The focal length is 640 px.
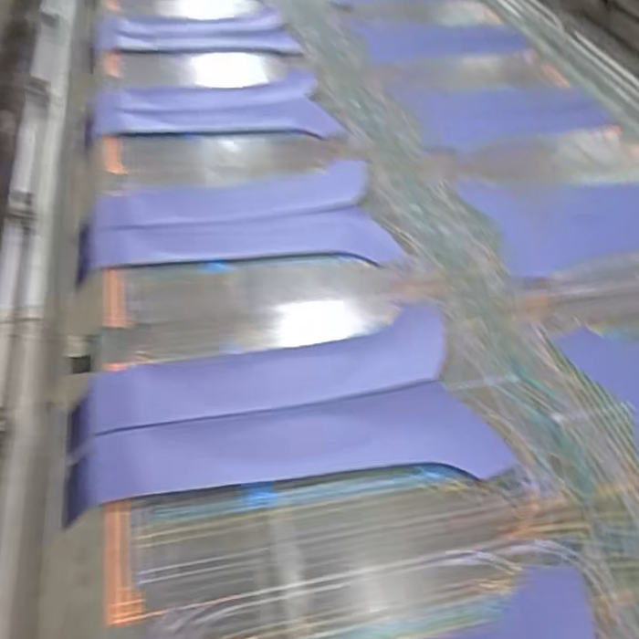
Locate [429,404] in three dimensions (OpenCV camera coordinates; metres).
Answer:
(0.140, 0.109, 0.816)

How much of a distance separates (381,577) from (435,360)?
0.312m

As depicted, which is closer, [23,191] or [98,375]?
[98,375]

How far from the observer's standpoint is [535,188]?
1339 mm

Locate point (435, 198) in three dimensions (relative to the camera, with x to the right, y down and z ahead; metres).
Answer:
(0.216, -0.224, 1.185)

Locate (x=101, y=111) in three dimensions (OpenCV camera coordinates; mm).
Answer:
(-444, -424, 1305)

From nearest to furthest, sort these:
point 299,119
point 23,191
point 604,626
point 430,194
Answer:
point 604,626 → point 23,191 → point 430,194 → point 299,119

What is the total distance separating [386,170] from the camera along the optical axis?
121.0 cm

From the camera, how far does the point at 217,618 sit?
618mm

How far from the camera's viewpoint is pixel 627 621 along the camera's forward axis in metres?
0.643

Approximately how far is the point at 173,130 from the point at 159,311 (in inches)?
21.24

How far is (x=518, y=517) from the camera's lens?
2.356 feet

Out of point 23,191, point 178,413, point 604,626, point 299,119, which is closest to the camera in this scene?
point 604,626

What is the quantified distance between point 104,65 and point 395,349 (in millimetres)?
1180

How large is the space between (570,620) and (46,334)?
2.336 ft

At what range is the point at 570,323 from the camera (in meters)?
0.964

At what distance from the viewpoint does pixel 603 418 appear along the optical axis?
83.3 cm

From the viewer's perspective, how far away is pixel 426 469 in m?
0.746

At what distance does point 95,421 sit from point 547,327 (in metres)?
0.646

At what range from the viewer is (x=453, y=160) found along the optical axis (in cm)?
129.5

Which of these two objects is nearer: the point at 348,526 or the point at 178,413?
the point at 348,526

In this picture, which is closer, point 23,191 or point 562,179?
point 23,191

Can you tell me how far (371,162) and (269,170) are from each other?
0.196 m
